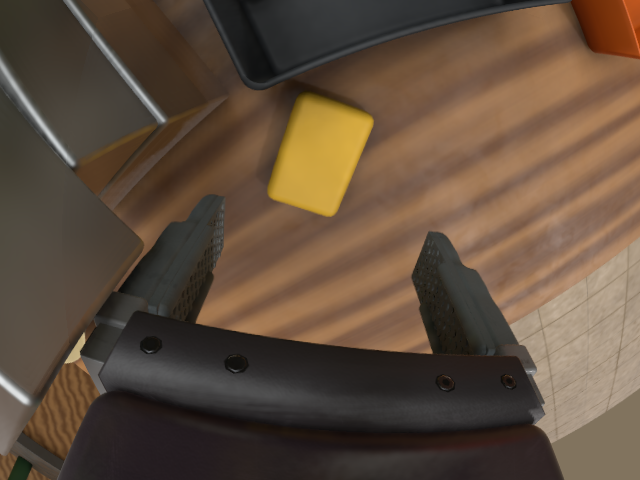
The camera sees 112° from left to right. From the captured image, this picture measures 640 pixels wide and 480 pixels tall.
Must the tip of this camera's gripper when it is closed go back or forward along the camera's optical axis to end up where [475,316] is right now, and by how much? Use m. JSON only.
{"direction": "back", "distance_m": 0.054}

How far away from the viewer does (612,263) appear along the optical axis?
48.84 inches

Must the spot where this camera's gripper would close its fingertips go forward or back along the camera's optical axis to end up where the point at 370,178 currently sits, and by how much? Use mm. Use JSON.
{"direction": "forward", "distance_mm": 113}

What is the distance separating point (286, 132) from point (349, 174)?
0.057m

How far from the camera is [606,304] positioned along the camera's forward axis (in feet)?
4.561

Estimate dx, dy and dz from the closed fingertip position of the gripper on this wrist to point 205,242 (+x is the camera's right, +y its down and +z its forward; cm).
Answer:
(-4.3, 0.1, -4.2)

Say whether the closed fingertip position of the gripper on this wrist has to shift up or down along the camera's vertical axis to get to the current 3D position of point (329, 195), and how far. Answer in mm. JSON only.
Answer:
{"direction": "up", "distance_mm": 34}

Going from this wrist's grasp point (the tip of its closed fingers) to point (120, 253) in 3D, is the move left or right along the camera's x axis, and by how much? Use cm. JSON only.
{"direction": "left", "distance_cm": 5.6}

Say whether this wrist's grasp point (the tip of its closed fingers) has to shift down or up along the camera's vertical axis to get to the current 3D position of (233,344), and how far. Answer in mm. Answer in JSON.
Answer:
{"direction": "down", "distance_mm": 21}

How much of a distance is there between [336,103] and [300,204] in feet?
0.272

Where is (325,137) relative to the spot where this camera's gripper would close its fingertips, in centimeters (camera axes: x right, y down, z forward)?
(0.2, -7.3, 7.5)

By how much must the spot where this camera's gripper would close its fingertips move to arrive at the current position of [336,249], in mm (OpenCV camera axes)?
(13, 9, 149)

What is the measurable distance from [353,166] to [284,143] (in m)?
0.054

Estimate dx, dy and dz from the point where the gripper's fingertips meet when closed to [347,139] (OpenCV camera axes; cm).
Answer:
(1.8, -7.2, 7.5)

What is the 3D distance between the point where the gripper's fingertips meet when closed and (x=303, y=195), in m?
0.105

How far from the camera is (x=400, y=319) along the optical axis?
0.348 metres

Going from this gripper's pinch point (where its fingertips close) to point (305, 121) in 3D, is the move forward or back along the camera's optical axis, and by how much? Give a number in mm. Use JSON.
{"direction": "forward", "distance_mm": 69}

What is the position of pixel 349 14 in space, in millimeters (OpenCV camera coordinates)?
(21, -162, 197)

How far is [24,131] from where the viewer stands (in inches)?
2.50

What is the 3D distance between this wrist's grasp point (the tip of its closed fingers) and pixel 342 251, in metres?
0.151
